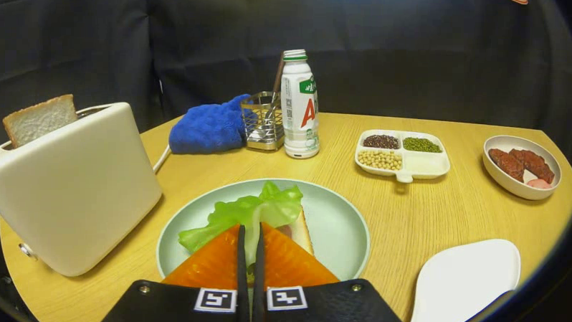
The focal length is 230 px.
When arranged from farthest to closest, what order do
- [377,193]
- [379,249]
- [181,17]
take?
[181,17] → [377,193] → [379,249]

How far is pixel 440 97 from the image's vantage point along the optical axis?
1.528 ft

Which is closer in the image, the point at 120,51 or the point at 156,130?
the point at 156,130

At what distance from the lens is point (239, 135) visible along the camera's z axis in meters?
0.444

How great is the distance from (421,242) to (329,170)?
197 millimetres

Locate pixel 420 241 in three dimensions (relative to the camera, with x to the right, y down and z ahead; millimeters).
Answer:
(145, 102, 207)

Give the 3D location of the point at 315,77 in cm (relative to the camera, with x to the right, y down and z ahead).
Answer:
(8.5, -25.0, 58.5)

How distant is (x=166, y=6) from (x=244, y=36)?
45.0 centimetres

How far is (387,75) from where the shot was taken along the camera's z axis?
1.641 feet

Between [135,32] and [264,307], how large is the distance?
114.6cm

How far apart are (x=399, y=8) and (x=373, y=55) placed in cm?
15.8

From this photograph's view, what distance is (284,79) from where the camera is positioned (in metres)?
0.356

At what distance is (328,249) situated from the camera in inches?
8.15

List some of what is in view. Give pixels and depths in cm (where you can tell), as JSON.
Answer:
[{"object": "milk bottle", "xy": [300, 107], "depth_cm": 36.7}, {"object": "metal holder", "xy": [262, 121], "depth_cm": 42.7}, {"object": "blue cloth", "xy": [208, 128], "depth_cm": 42.4}, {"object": "white tray", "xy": [461, 286]}, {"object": "leafy greens", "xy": [253, 211]}, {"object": "pale green plate", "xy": [342, 225], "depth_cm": 23.0}]

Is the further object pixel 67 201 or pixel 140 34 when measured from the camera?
pixel 140 34

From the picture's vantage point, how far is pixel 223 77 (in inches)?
28.34

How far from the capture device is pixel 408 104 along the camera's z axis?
51.6cm

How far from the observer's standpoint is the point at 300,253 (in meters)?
0.114
